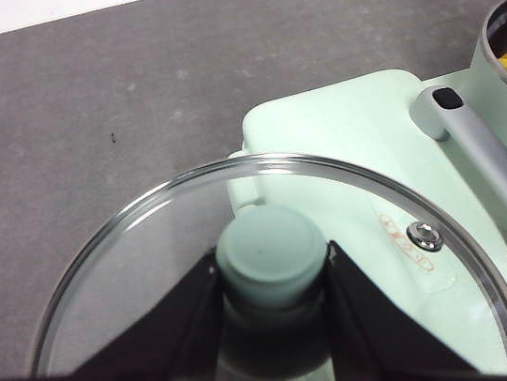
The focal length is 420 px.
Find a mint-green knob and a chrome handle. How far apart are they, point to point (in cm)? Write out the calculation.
Mint-green knob: at (271, 250), depth: about 11.2 cm
Chrome handle: at (439, 113), depth: about 30.1 cm
Offset in the image plane: about 13.0 cm
Depth offset = 30.1 - 11.2 = 18.9 cm
Straight-line distance = sqrt(offset in the image plane^2 + depth offset^2) = sqrt(13.0^2 + 18.9^2) = 22.9 cm
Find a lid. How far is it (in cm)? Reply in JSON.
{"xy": [313, 202], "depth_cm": 19.6}
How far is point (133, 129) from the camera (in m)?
0.488
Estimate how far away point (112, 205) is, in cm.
42.3
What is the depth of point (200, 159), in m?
0.453
